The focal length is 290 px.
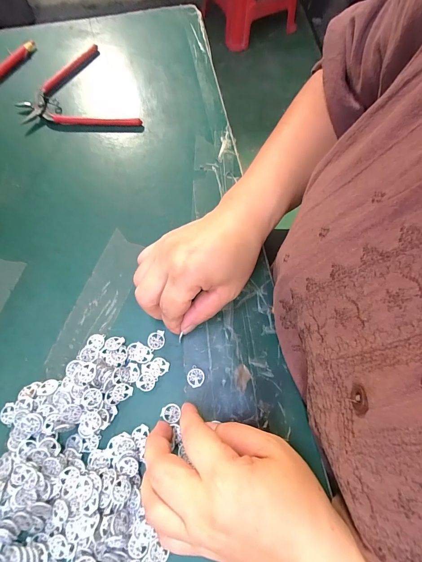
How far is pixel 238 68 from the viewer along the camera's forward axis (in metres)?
1.413

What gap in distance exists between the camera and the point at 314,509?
16.4cm

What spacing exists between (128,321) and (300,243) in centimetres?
16.7

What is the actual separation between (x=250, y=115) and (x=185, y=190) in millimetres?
1256

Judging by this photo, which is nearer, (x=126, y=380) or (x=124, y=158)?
(x=126, y=380)

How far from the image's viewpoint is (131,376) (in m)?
0.250

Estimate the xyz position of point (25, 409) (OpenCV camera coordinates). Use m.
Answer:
(-0.149, 0.104, 0.233)

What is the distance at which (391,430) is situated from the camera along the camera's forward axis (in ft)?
0.442

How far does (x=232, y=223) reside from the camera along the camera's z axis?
0.220 meters

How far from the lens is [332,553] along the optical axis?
0.154 m

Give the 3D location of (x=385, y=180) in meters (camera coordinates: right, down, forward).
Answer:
(0.090, -0.052, 0.149)

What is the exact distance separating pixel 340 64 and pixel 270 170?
0.110 m

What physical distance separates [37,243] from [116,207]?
8.6 cm

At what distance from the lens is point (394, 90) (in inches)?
6.50

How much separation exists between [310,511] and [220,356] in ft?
0.400

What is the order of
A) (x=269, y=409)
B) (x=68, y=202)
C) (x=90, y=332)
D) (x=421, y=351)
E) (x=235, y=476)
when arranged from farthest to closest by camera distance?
1. (x=68, y=202)
2. (x=90, y=332)
3. (x=269, y=409)
4. (x=235, y=476)
5. (x=421, y=351)

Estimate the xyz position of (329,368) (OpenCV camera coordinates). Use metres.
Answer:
(0.070, 0.051, 0.170)

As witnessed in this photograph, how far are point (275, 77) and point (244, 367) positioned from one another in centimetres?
175.5

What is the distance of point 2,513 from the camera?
21.4cm

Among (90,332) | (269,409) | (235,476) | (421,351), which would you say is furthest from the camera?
(90,332)

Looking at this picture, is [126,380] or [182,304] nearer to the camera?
[182,304]

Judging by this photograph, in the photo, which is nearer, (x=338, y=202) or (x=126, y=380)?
(x=338, y=202)

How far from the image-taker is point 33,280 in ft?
0.921
